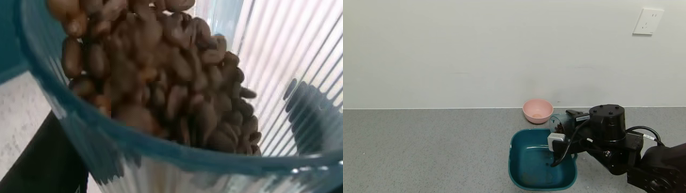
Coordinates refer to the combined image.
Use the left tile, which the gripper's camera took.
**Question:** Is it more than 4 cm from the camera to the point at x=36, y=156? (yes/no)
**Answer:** yes

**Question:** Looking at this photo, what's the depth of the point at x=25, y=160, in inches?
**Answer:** 3.2 in

